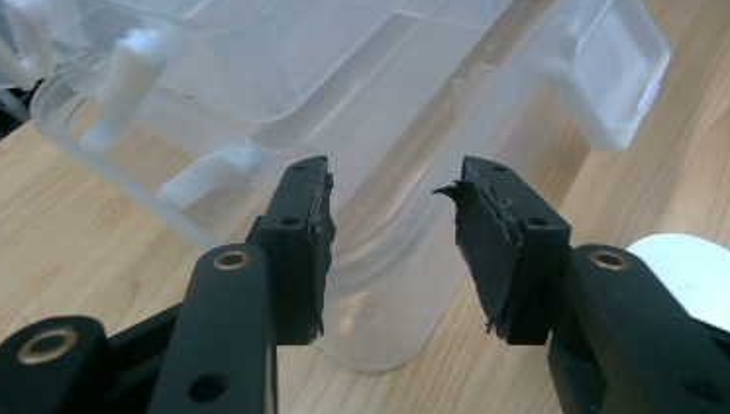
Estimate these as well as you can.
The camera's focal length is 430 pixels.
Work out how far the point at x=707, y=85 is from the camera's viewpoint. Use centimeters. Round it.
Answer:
approx. 25 cm
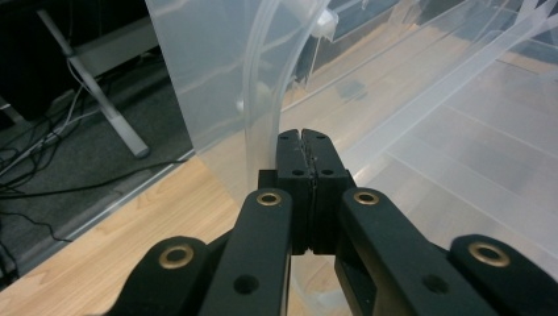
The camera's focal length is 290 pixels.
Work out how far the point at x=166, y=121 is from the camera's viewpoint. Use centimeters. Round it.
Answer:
approx. 146 cm
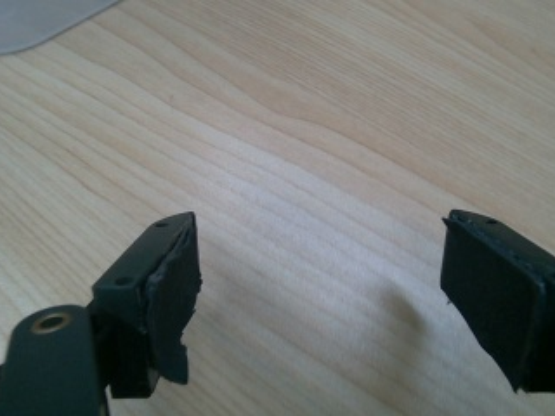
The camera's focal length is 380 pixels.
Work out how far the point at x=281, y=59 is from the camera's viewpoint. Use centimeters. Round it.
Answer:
approx. 17 cm
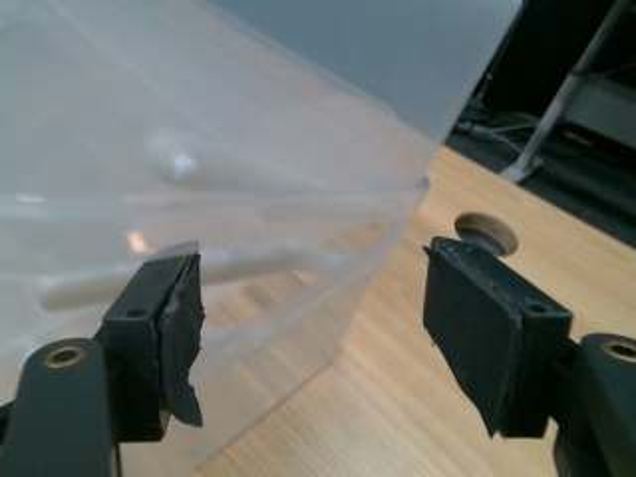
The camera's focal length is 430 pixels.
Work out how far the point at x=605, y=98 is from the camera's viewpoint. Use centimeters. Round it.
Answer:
approx. 137 cm
